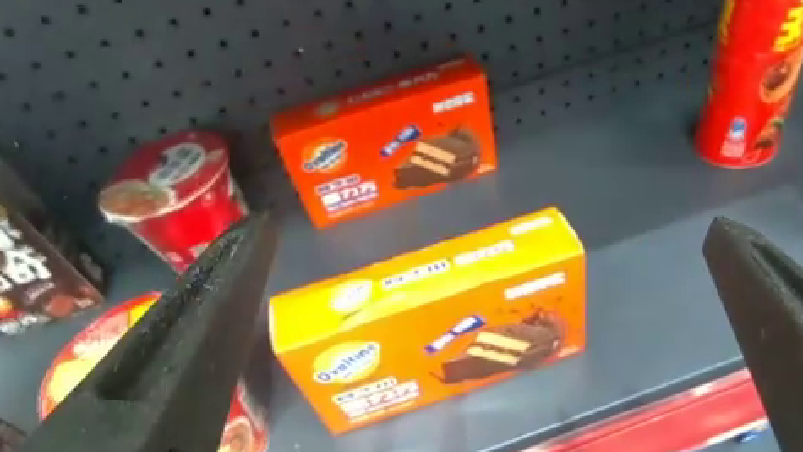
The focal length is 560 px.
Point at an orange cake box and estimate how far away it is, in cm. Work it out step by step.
Location: (399, 334)
Edge pixels: (288, 370), (584, 275)
Size in the image = √((584 - 288)² + (370 - 275)²) = 311 px
True size ≈ 17.1 cm
Depth = focal length × true size / size in the image = 560 × 17.1 / 311 = 30.8 cm
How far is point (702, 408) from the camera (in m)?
0.349
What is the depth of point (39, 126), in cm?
40.3
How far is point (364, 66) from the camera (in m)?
0.455
